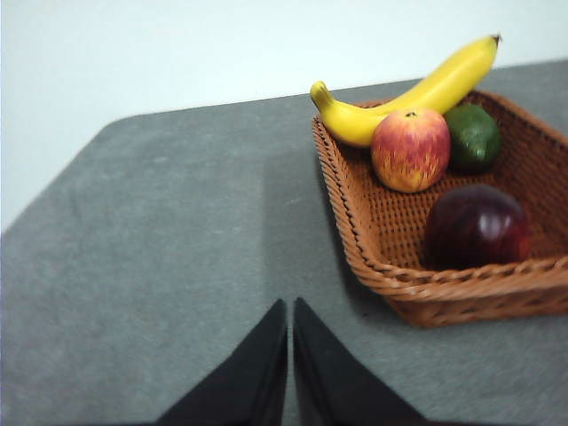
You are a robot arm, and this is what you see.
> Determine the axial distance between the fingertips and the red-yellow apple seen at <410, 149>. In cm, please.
23.4 cm
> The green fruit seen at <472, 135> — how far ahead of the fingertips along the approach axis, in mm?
261 mm
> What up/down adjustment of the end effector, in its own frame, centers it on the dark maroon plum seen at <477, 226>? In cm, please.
2.2 cm down
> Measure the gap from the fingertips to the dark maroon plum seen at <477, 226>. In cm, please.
16.7 cm
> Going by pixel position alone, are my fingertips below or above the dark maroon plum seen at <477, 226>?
below
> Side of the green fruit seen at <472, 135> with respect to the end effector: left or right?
right
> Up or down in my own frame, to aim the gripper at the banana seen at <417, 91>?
up
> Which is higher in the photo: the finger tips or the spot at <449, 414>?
the finger tips
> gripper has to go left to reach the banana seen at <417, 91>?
no
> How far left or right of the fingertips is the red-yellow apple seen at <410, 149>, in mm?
100 mm to the right
